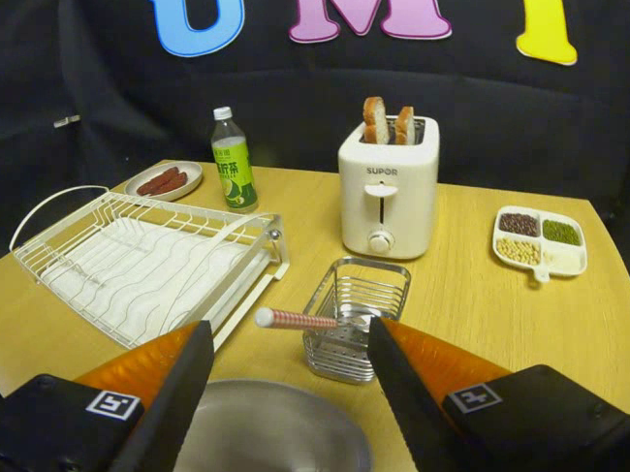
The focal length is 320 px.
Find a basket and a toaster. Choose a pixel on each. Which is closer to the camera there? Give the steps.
Basket: at (337, 363), depth ~ 24.6 cm
Toaster: at (389, 172), depth ~ 34.2 cm
Compare the depths: 24.6 < 34.2
Answer: basket
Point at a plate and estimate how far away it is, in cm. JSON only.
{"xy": [187, 167], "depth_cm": 78.9}
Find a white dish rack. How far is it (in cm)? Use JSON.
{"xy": [152, 264], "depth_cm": 44.8}
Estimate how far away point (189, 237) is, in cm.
50.3
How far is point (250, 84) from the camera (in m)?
0.72
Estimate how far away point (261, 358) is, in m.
0.30
